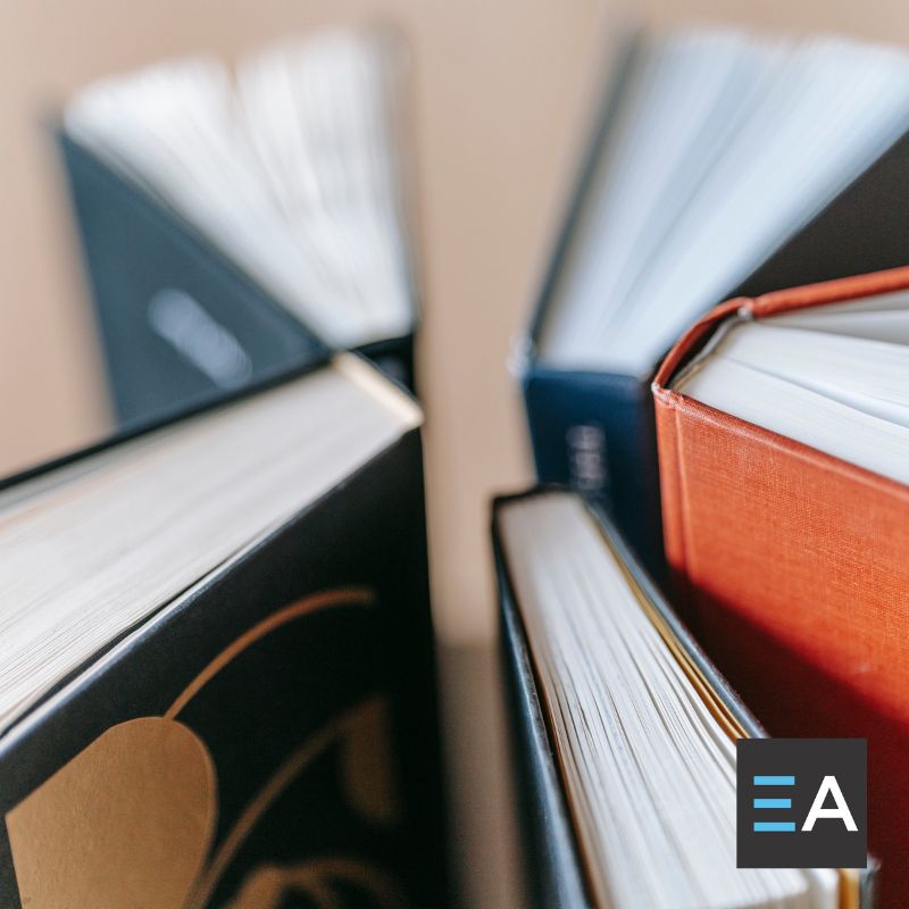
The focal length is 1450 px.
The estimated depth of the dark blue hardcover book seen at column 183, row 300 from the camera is 524mm.
